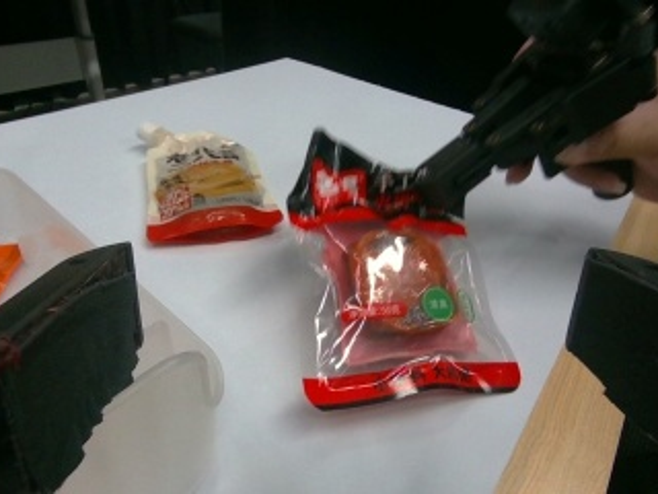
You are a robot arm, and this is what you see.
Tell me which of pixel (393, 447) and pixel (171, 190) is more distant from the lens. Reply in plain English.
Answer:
The more distant is pixel (171, 190).
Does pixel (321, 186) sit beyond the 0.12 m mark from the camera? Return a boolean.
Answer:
True
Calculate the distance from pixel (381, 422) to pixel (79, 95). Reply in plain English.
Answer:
About 2.328 m apart.
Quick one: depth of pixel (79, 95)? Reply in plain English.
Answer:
Roughly 2.035 m from the viewpoint.
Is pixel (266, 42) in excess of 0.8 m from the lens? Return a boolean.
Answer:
True
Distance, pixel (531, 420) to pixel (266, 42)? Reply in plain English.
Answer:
Around 1.521 m.
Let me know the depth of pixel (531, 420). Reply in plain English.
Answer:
That's 0.221 m.
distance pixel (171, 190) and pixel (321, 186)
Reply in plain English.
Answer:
Roughly 0.137 m in a straight line.
